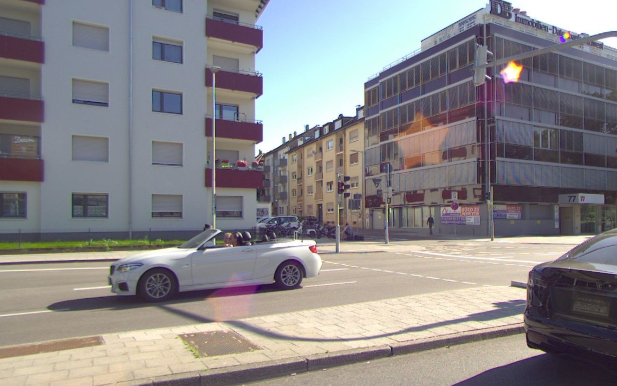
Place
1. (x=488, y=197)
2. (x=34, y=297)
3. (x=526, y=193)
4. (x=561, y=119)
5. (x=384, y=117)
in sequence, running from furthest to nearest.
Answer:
(x=384, y=117) → (x=561, y=119) → (x=526, y=193) → (x=488, y=197) → (x=34, y=297)

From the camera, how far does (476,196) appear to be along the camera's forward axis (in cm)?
3660

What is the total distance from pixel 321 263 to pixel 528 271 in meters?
7.05

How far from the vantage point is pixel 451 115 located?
129 feet

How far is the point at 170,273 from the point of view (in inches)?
357

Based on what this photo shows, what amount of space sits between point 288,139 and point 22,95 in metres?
56.1

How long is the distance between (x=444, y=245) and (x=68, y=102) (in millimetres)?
19751

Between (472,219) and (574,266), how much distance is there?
36113mm

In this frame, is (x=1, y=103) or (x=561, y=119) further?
(x=561, y=119)

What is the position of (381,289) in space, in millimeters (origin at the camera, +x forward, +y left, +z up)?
(8944, -1462, -1848)

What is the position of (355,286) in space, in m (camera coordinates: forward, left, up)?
(9.64, -1.02, -1.91)

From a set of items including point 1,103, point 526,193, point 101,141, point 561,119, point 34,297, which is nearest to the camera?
point 34,297

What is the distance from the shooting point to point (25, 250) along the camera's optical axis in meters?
20.2

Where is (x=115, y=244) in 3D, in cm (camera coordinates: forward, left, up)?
(2165, 873, -228)

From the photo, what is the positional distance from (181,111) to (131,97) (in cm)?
256

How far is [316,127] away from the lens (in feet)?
230

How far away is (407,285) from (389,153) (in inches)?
1791

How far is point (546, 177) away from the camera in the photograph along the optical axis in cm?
3897

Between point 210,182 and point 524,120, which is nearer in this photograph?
point 210,182

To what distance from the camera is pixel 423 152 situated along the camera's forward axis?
4279 centimetres

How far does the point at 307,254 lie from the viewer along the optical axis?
10225 millimetres

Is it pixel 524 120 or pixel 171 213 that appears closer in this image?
pixel 171 213

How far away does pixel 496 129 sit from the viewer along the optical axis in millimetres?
36522
